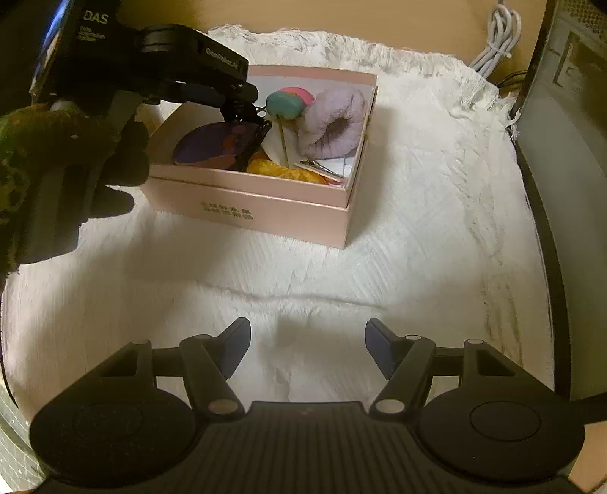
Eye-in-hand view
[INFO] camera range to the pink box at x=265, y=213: 0.22 meters
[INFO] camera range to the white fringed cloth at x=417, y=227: 0.24 meters
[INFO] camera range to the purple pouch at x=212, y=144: 0.26 meters
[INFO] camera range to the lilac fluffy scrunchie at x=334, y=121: 0.24 meters
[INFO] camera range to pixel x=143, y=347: 0.08 meters
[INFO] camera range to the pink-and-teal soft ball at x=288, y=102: 0.25 meters
